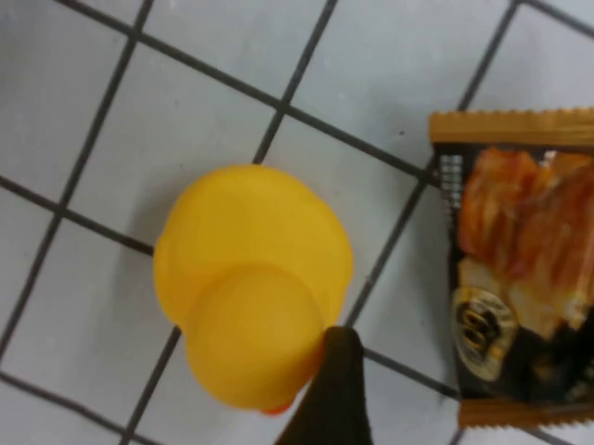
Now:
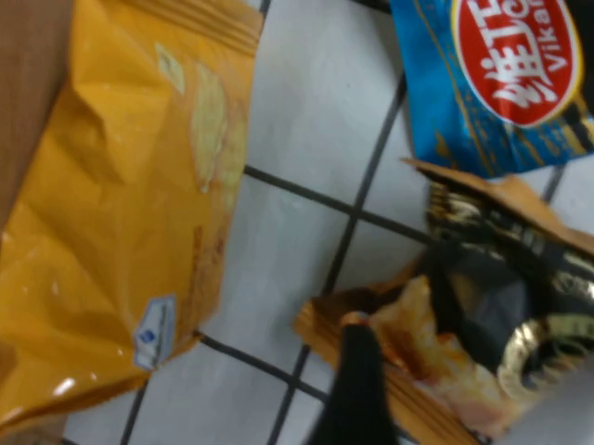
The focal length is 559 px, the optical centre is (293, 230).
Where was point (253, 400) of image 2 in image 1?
out of view
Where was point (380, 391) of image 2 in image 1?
on the gripper
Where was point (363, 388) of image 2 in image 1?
on the gripper
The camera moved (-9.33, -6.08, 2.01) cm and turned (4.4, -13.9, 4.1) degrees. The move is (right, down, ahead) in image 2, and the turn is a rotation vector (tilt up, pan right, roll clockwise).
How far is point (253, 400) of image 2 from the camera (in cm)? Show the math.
Match in image 1: out of view, so can't triangulate
Depth ~ 19.2 cm
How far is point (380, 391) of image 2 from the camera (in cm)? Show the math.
Match in image 1: it moves with the camera, so can't triangulate
Depth ~ 8.6 cm
